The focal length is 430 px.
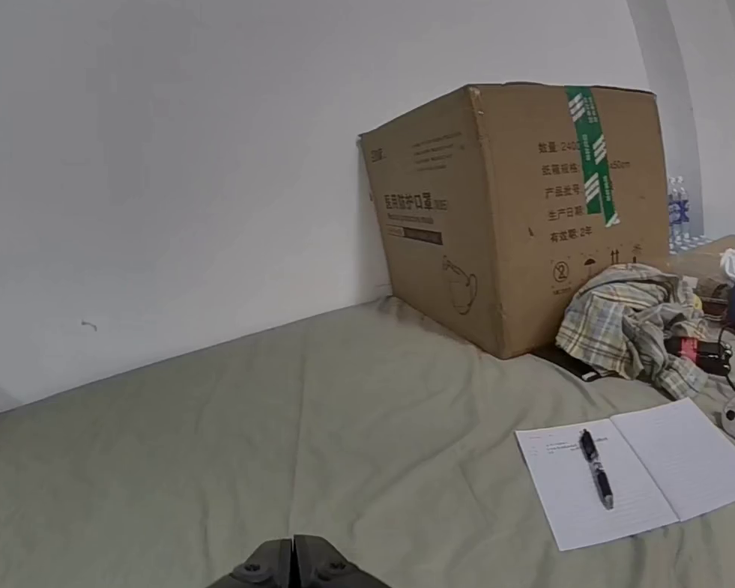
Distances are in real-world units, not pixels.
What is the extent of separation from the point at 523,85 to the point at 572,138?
139mm

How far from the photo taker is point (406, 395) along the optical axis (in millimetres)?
707

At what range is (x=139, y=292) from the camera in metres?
1.11

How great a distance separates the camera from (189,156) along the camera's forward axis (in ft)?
3.56

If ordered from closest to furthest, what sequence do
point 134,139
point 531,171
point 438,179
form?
point 531,171, point 438,179, point 134,139

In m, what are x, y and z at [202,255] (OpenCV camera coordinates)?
(-0.463, -0.118, 1.149)

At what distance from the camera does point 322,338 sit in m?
1.06

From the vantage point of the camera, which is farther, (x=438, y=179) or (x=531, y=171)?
(x=438, y=179)

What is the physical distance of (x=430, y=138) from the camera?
0.84 meters

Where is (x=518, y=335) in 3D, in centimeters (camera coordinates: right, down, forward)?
(28.7, 7.1, 78.2)

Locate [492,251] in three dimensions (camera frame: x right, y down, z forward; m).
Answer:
(0.223, -0.079, 0.745)

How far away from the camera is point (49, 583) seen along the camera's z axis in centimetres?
34.3

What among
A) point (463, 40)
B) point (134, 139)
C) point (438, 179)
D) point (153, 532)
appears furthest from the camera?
point (463, 40)

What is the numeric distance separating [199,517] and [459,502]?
0.33 meters

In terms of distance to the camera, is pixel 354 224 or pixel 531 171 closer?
pixel 531 171

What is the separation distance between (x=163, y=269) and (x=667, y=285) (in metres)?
1.23

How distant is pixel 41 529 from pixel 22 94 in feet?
3.82

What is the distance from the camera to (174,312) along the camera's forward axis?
1148mm

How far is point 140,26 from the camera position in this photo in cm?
95.4

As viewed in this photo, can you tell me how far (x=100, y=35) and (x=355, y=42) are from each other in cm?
73.7

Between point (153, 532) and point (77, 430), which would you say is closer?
point (153, 532)

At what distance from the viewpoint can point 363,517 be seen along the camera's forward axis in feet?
1.46

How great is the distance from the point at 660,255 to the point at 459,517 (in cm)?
81.8
